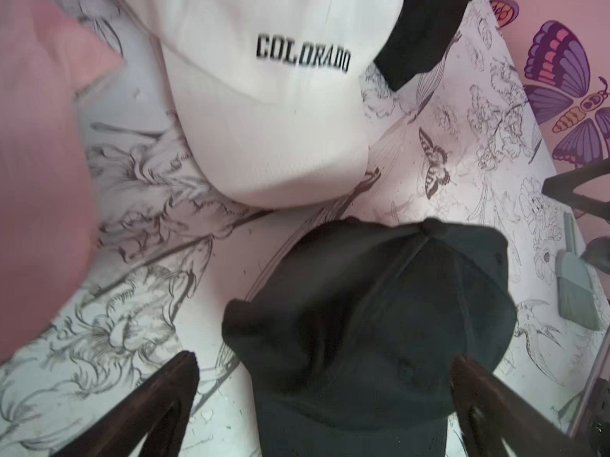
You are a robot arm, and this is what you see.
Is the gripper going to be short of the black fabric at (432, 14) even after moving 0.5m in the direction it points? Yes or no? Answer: no
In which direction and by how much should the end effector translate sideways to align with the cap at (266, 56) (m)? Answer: left: 0.041m
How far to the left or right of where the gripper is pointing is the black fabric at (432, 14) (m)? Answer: right: 0.118m
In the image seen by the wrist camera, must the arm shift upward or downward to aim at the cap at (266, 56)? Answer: up
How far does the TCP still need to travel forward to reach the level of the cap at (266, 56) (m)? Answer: 0.151m
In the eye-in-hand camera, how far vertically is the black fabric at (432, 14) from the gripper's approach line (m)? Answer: up: 0.148m
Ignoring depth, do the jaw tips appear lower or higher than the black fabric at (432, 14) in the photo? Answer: lower
